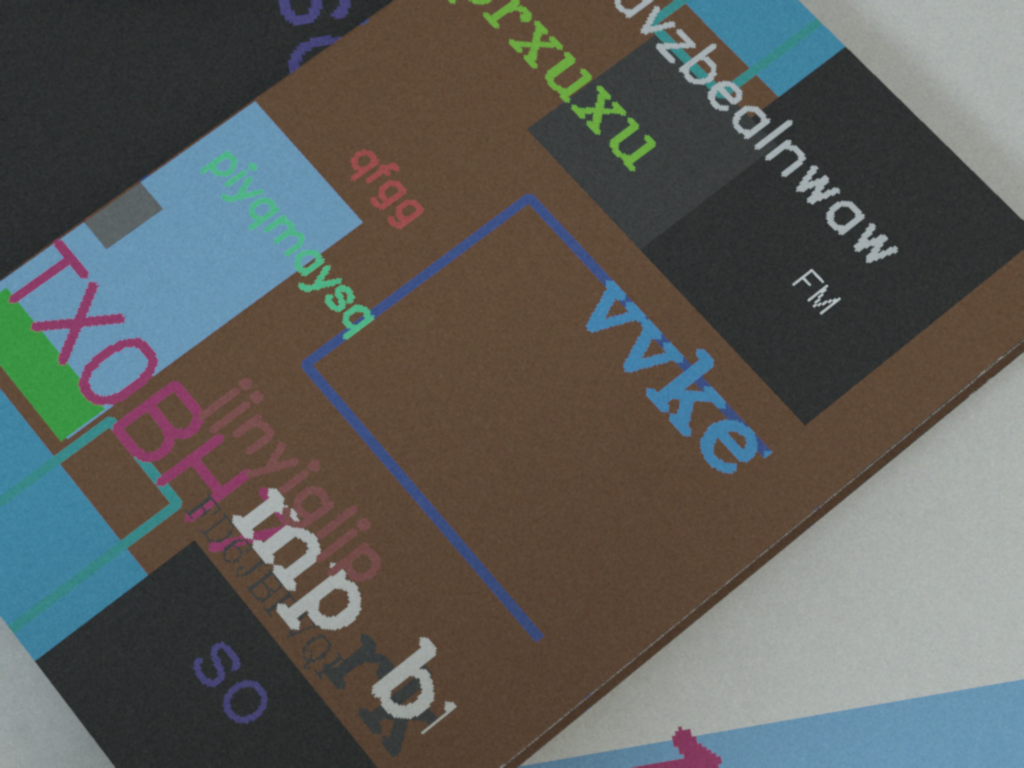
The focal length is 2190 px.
[request] What distance separates the point at 458,599 from the camera? (in m) No need to be exact.
[reply] 0.38 m
[request] Estimate depth: the point at 706,422. (in m) No need to be exact.
[reply] 0.39 m
[request] From the camera, how far is the point at 847,268? (in m) No need to be exact.
[reply] 0.40 m
[request] I need to know if the point at 464,170 is closer than 0.3 m to the camera.
[reply] no
[request] Depth estimate for the point at 657,136, please. (in m) No need to be exact.
[reply] 0.41 m
[request] Let me check the distance from the point at 464,170 to the point at 706,422. (in m) No need to be exact.
[reply] 0.07 m
